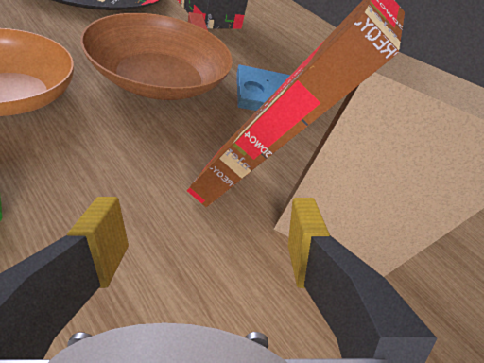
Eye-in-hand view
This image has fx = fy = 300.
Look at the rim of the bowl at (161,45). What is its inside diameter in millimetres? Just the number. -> 156
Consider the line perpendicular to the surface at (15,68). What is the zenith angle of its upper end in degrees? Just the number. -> 26
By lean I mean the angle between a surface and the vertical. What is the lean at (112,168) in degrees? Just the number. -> 90
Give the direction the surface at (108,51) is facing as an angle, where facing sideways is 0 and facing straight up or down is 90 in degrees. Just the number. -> 48
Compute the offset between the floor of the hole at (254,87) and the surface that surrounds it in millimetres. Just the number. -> 6
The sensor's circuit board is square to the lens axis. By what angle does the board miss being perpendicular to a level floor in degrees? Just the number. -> 47
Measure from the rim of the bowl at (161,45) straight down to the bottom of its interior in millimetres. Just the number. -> 35
